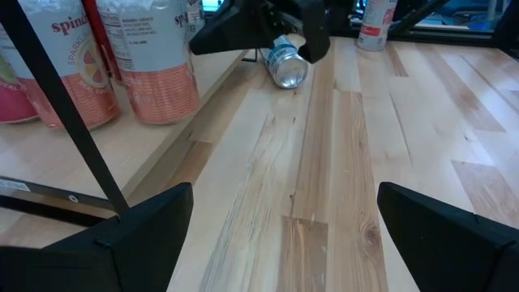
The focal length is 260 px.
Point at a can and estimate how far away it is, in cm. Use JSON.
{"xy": [144, 23], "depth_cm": 19.4}
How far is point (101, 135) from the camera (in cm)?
25.0
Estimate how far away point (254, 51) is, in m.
0.538
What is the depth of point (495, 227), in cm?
6.7
